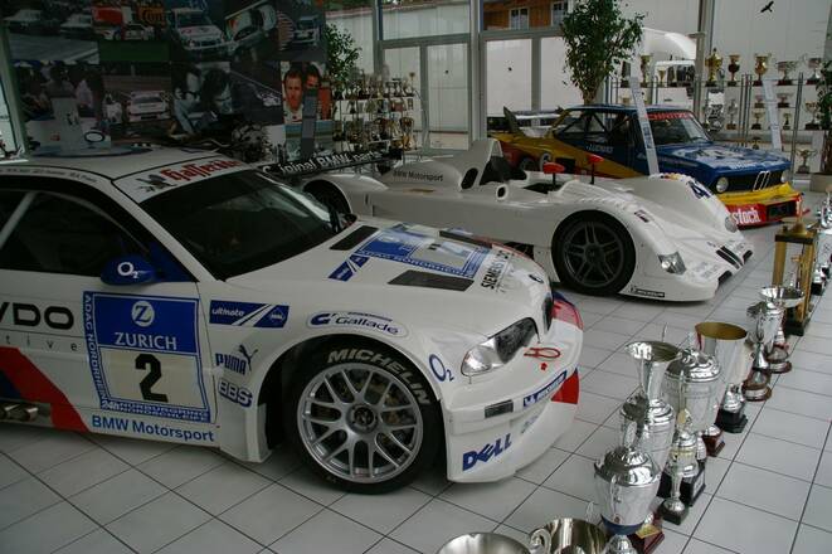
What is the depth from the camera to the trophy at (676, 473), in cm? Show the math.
Edge pixels: (688, 411), (665, 520)
Real span across the line of sight ≈ 40.6 cm
Span in the image = √((688 − 665)² + (520 − 411)²) = 111 px
Focal length ≈ 620 px
Distance from the camera = focal length × real span / span in the image = 620 × 40.6 / 111 = 226.8 cm
